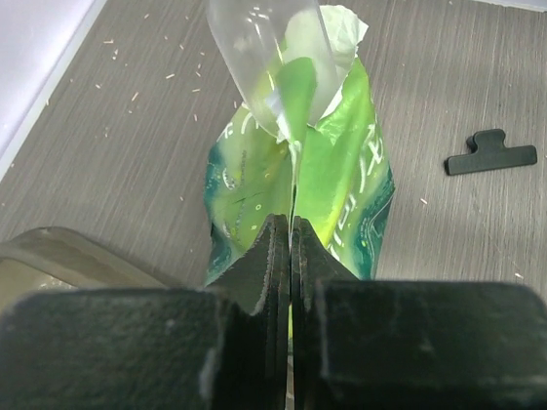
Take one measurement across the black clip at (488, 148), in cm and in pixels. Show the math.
Actual span ~ 4.5 cm
Endpoints: (486, 130), (492, 169)
Span in the image = sqrt((492 - 486)**2 + (169 - 130)**2) = 39 px
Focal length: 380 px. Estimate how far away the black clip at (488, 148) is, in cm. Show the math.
Distance from the camera = focal length * actual span / span in the image = 380 * 4.5 / 39 = 43.8 cm
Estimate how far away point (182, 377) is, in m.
0.029
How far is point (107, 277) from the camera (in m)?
0.324
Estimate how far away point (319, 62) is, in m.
0.205
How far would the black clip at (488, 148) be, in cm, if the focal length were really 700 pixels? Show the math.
Distance from the camera = focal length * actual span / span in the image = 700 * 4.5 / 39 = 80.8 cm
